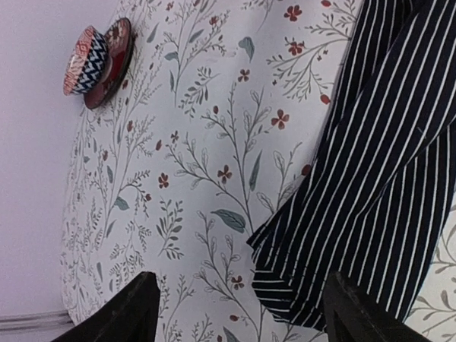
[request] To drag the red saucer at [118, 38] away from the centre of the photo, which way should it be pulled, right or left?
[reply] Left.
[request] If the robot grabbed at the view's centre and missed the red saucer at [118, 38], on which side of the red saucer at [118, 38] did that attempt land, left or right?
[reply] Right.
